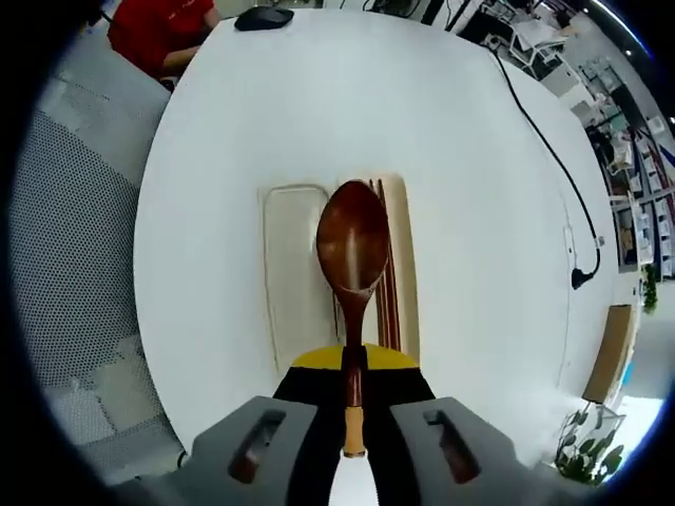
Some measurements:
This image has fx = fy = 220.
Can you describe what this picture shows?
A gripper holds a dark brown spoon above a pale case on a white table, with a person in red and a cluttered room in the background.
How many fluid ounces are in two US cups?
16 fluid ounces
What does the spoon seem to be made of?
It seems to be made of wood.
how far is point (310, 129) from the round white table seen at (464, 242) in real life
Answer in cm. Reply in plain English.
Looks like 18.2 cm.
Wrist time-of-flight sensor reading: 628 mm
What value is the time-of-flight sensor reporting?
628 mm
